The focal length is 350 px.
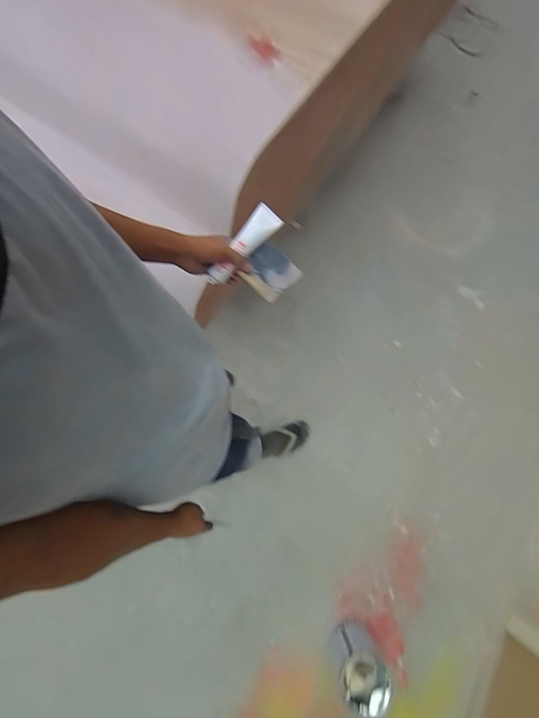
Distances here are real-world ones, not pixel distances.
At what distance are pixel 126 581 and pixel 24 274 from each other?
4.823 ft

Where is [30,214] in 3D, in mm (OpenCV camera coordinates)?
(-155, -94, 225)

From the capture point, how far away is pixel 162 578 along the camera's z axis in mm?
1332

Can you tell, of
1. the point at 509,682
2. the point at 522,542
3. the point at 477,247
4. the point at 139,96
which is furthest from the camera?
the point at 477,247

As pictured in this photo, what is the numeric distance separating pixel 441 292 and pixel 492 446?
0.68 m

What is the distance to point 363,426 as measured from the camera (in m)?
1.42

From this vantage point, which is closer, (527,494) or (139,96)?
(139,96)

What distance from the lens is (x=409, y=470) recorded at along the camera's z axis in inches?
53.49

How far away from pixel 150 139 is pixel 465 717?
5.868ft

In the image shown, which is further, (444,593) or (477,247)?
(477,247)

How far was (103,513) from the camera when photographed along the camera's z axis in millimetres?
446

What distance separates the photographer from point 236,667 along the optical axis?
1188 mm

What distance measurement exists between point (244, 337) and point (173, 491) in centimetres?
97.6

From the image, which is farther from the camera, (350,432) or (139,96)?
(350,432)

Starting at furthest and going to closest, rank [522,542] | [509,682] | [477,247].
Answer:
[477,247] → [522,542] → [509,682]

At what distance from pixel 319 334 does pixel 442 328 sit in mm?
543

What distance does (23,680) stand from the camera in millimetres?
1402

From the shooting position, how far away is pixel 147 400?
0.40 meters

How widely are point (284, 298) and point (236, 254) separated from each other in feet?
2.90

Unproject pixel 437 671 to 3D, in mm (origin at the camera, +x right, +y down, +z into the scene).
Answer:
(545, 1012, 1123)

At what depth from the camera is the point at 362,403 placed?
4.722 ft

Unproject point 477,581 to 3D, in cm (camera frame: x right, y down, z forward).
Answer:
(73.0, 78.2, 121.7)

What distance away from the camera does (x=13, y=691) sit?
1359 mm
